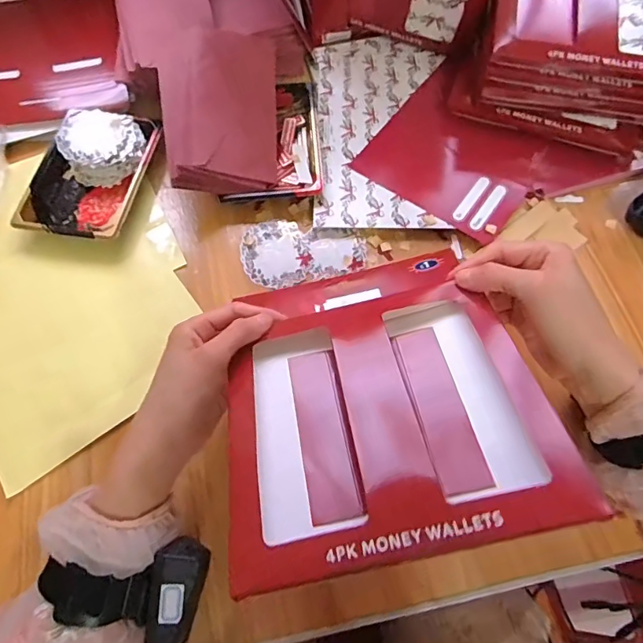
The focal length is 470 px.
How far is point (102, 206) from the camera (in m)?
0.48
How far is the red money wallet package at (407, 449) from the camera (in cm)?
31.7
